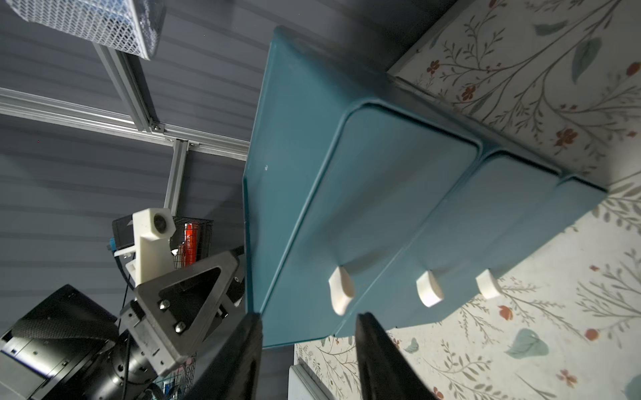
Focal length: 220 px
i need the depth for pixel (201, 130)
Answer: 640 mm
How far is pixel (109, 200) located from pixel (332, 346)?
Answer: 626 mm
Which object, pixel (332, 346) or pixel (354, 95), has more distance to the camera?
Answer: pixel (332, 346)
